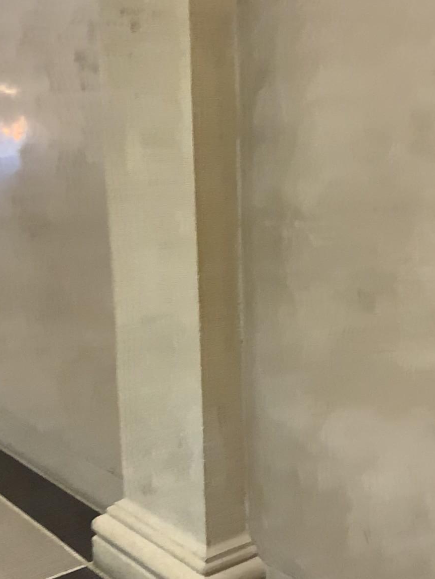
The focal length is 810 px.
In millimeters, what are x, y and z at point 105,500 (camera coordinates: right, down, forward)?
(-499, 938, 3553)

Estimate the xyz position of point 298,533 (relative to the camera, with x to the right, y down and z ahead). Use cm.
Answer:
(26, 78, 255)

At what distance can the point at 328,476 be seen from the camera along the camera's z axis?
7.90 feet

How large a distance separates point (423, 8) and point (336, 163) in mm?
458

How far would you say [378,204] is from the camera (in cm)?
214

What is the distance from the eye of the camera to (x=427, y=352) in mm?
2064

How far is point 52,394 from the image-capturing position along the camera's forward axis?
386 centimetres

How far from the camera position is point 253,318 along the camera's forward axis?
2607 millimetres

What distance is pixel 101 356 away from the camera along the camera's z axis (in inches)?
135

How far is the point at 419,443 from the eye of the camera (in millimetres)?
2114

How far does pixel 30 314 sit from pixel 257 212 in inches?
70.9

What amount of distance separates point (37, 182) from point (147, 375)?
131 cm

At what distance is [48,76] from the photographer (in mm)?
3500

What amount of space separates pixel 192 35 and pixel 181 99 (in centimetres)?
19

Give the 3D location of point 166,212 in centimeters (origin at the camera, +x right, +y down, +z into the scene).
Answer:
(-17, -25, 261)

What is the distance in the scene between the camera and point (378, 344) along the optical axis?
2.19 metres
